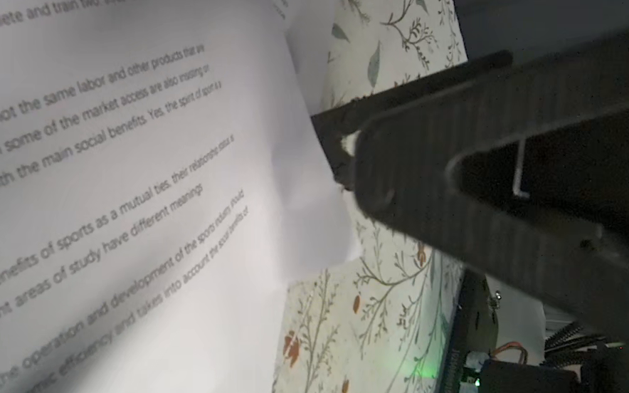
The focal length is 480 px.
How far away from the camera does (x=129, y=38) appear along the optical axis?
0.429 ft

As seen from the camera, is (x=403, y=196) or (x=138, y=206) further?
(x=138, y=206)

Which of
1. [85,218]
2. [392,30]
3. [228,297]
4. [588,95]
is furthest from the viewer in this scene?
[392,30]

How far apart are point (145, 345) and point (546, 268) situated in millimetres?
98

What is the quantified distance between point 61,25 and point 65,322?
0.071 metres

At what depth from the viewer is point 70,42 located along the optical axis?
113 millimetres

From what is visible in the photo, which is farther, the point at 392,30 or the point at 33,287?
the point at 392,30

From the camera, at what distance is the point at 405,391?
0.967 feet

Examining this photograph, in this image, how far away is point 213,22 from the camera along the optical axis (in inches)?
6.50

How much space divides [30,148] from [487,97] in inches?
3.74

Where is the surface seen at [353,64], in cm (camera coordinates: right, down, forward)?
(1.7, -6.6, 26.7)

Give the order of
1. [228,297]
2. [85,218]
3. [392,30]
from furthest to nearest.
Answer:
[392,30]
[228,297]
[85,218]

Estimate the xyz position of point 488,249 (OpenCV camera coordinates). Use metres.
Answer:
(0.027, 0.008, 0.088)

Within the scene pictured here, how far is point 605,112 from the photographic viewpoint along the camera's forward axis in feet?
0.278

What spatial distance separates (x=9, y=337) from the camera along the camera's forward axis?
9.5 cm

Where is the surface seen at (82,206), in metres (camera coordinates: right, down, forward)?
(-0.060, 0.002, 0.114)

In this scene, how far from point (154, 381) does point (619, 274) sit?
0.108 metres

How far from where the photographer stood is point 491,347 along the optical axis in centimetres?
42.3

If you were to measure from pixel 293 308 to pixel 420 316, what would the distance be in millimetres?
145

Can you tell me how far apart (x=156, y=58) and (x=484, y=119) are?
0.097m

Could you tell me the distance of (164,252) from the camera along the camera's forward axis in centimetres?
13.9

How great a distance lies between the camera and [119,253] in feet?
0.406

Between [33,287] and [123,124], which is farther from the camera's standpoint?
[123,124]
